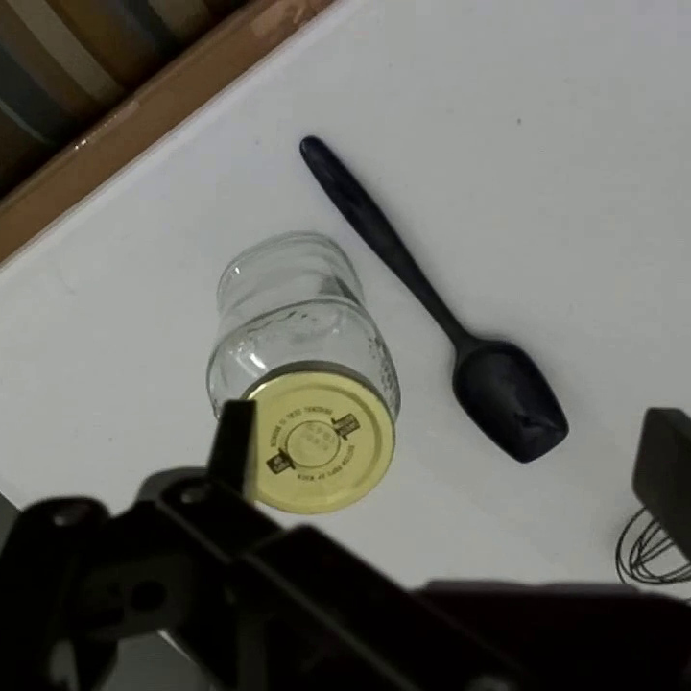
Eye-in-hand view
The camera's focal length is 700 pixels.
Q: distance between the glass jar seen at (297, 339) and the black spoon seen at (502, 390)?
Somewhere around 7.8 inches.
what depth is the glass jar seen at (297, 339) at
Its depth is about 11.5 inches.
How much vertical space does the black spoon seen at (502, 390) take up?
Its top is 1.5 inches up.
